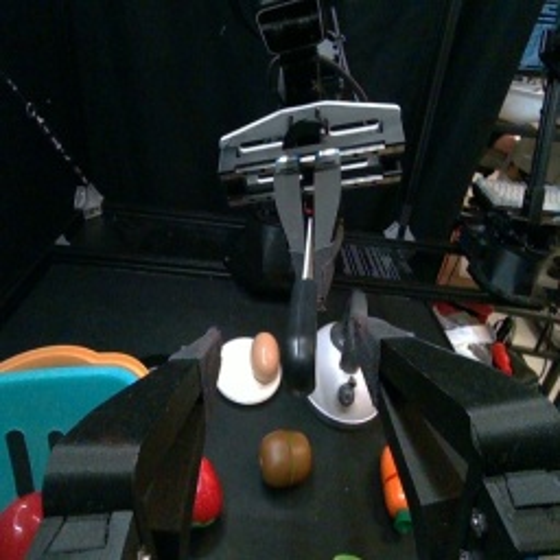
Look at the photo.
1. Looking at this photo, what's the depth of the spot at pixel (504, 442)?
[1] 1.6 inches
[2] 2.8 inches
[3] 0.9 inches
2
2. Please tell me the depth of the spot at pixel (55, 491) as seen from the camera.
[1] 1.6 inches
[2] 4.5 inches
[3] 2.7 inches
3
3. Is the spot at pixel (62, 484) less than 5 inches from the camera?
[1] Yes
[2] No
1
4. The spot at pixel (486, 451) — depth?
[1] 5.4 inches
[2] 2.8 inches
2
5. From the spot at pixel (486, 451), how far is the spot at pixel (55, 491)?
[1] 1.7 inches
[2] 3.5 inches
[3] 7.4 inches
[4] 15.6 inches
2
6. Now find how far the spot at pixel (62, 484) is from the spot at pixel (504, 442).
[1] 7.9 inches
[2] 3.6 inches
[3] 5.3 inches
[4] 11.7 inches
2
